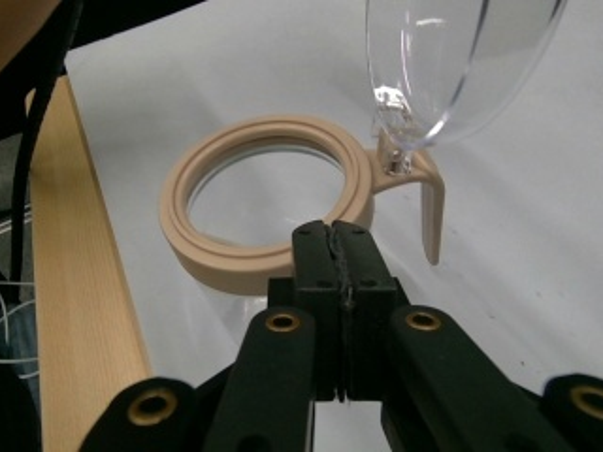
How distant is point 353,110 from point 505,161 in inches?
4.54

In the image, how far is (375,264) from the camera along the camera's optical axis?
84mm

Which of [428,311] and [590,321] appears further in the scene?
[590,321]

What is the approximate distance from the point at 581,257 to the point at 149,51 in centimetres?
41.6

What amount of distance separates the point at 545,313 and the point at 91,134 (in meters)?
0.352

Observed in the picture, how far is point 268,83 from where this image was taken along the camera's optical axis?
1.164ft

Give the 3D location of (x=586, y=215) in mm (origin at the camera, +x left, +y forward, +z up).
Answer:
(-157, 227, 6)

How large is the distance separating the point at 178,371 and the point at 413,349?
0.563ft

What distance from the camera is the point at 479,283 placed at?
21.1cm

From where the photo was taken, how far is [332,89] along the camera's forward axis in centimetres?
33.6

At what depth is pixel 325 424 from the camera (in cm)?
18.1

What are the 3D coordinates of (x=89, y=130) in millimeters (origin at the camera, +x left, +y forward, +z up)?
(183, 349, 82)

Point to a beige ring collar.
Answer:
[187, 193]

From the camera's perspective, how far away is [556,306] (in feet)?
0.651

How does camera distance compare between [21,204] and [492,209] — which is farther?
[21,204]

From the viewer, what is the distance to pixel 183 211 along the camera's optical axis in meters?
0.146

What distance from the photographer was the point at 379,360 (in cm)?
7.5
